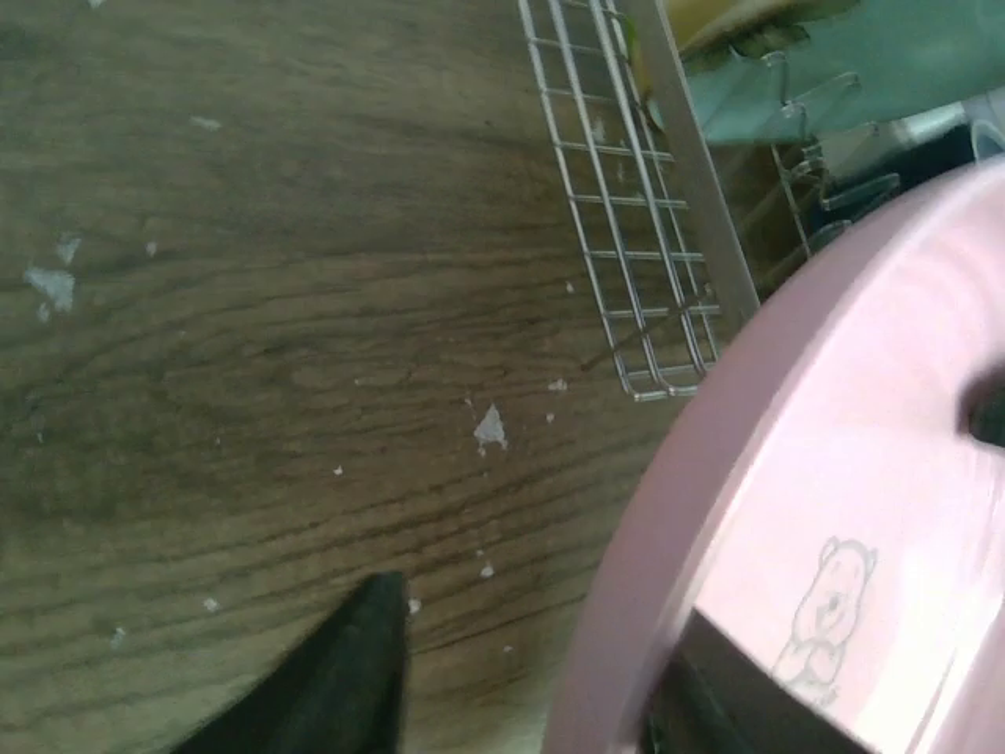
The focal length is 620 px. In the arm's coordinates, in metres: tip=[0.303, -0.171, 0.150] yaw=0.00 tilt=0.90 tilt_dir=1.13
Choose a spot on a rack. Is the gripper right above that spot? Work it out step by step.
Rack: at (633, 255)
Where the gripper would land: (512, 606)
Error right in the picture: about 0.151 m
Error up in the picture: about 0.181 m
Picture right, in the arm's axes = (cos(yaw), sin(yaw)) = (cos(0.00), sin(0.00)) = (1.000, 0.000)
Picture up, in the arm's axes = (-sin(yaw), cos(yaw)) = (0.000, 1.000)
Move = error right * picture right + error up * picture up = 0.151 * (1.000, 0.000) + 0.181 * (0.000, 1.000) = (0.151, 0.181) m
New position = tip + move = (0.303, -0.171) + (0.151, 0.181) = (0.454, 0.010) m
Length of the move = sqrt(0.151^2 + 0.181^2) = 0.236 m
Lined up (within 0.02 m)? 0.236 >= 0.02, so no
